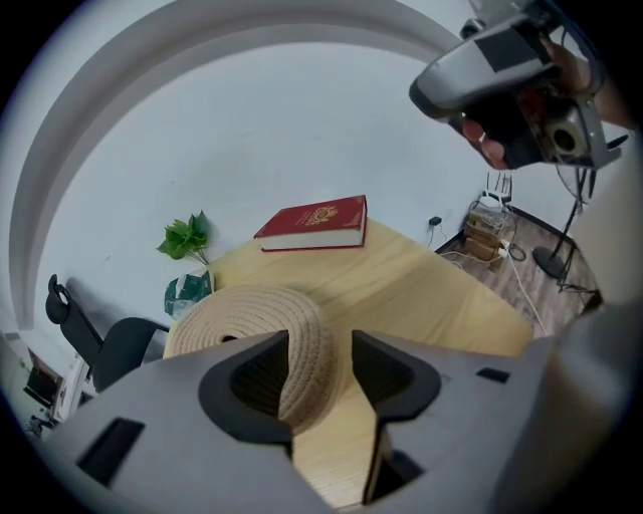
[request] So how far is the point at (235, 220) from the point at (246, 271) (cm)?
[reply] Somewhere around 20.8 centimeters.
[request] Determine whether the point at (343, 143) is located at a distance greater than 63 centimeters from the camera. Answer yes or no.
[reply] No
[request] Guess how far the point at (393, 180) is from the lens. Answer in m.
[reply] 0.606 meters, roughly.
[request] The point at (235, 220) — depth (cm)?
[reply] 46.0 centimeters or so.
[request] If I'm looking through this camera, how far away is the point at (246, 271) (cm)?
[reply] It's 36.7 centimeters away.
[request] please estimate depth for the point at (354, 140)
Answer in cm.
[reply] 46.2 centimeters, roughly.
